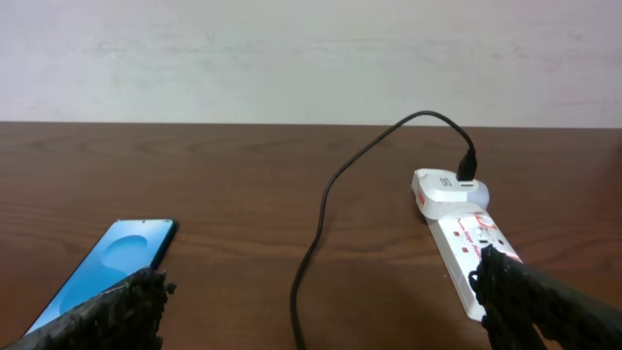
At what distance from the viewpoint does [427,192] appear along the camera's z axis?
1.090 feet

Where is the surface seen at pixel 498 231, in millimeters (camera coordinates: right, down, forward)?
(192, 59, 317)

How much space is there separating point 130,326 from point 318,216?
0.309 metres

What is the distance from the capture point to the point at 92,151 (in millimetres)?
535

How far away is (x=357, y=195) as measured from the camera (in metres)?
0.416

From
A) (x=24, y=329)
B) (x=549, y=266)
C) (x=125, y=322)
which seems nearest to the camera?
(x=125, y=322)

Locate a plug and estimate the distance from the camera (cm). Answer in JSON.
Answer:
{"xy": [442, 187], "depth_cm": 32.7}

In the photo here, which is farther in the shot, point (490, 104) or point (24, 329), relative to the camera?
point (490, 104)

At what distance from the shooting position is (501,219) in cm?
37.1

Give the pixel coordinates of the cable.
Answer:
(321, 224)

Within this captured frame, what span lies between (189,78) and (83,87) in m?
0.215

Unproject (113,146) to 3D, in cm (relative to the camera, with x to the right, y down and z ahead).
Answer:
(-34.2, -4.8, 54.9)

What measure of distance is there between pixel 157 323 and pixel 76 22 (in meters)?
0.654

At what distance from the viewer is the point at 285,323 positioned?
262 millimetres

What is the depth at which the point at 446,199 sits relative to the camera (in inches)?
12.60

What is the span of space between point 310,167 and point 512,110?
15.80 inches

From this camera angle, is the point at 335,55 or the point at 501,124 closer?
the point at 335,55

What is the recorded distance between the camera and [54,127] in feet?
2.030

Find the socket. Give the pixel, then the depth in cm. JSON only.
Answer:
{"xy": [466, 228], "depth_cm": 31.8}

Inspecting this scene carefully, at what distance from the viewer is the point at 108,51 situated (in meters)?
0.566
